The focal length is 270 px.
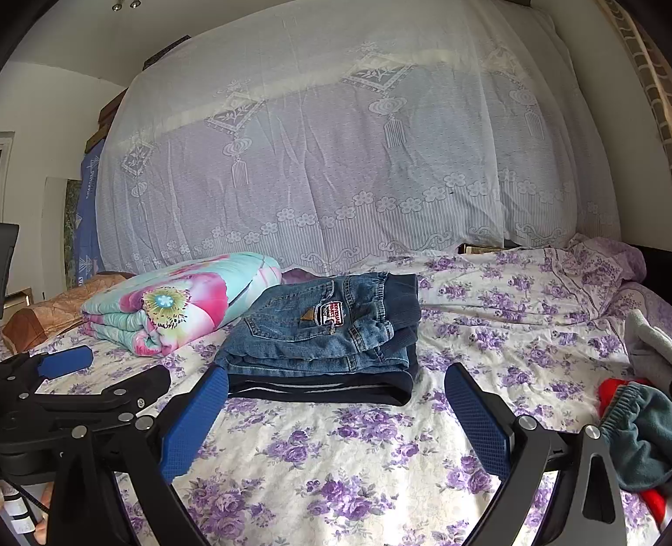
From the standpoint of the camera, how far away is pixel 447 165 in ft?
1.803

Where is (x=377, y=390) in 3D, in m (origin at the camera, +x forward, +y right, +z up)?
(0.278, 0.047, -0.129)

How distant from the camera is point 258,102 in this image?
2.232 feet

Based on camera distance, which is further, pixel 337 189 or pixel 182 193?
pixel 182 193

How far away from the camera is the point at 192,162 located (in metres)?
0.731

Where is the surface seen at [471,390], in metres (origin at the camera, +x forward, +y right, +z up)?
(0.082, 0.049, -0.041)

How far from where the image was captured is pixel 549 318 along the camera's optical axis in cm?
37.2

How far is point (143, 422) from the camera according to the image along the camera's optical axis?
0.204ft

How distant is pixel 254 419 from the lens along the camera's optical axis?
245 millimetres

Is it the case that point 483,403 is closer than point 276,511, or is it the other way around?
point 483,403

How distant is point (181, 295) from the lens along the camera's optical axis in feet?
1.377

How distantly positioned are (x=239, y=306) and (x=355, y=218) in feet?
1.131

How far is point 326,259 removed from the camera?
0.713m

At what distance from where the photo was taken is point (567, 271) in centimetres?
44.8

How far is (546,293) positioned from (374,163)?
19.44 inches

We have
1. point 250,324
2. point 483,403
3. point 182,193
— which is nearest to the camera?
point 483,403

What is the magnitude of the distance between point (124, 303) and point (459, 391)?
538mm

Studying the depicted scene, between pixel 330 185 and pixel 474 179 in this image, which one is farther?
pixel 330 185

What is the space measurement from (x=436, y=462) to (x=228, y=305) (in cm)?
46.2

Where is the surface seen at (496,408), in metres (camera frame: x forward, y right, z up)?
(0.069, 0.052, -0.043)

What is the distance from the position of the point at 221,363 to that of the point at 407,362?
22.0 centimetres

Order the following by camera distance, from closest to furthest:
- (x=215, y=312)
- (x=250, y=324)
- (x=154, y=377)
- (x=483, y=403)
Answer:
1. (x=483, y=403)
2. (x=154, y=377)
3. (x=250, y=324)
4. (x=215, y=312)

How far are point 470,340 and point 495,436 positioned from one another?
1.152ft
